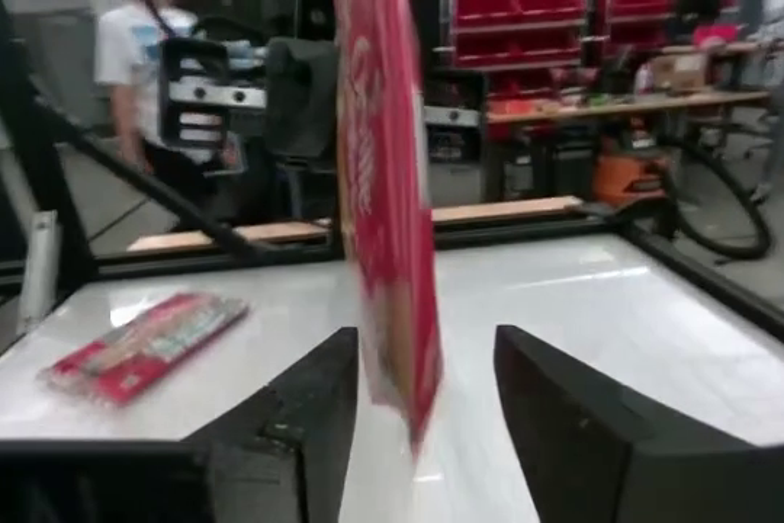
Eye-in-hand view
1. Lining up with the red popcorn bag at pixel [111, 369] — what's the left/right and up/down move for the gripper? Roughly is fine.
24cm to the left, then 17cm down
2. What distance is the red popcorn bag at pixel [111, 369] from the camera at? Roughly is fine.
approximately 40cm
